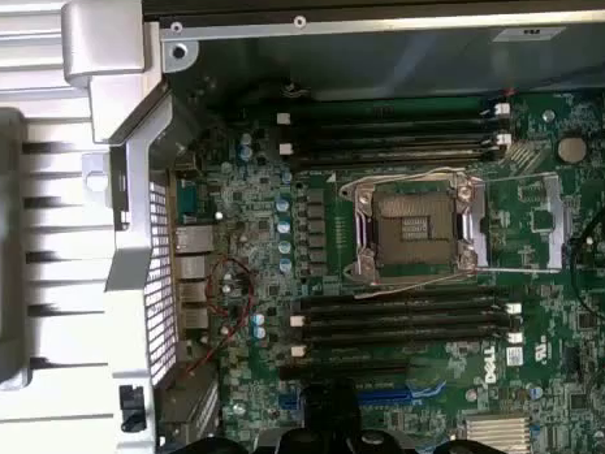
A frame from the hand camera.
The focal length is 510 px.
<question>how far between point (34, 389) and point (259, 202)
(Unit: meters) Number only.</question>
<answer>0.217</answer>
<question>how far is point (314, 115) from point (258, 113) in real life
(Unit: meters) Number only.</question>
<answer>0.038</answer>
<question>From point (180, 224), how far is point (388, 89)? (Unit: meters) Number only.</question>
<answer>0.163</answer>
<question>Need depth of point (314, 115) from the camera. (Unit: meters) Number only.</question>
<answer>0.355</answer>
